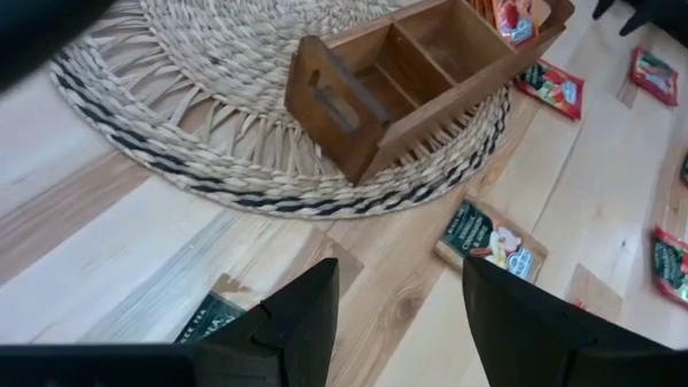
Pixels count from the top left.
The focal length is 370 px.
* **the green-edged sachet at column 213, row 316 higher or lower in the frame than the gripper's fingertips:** Lower.
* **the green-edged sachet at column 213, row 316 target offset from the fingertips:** Left by 9.2 cm, down by 6.2 cm, forward by 6.6 cm.
